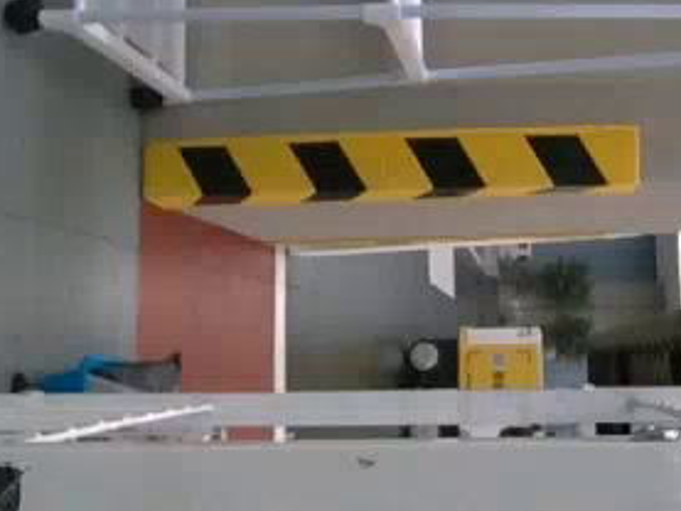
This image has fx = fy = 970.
### Point to a yellow-and-black striped guard, then give the depth in m.
(394,170), 1.54 m

### what is distance of the spot at pixel (539,94) to the camera
(in m) Digits only.
1.49

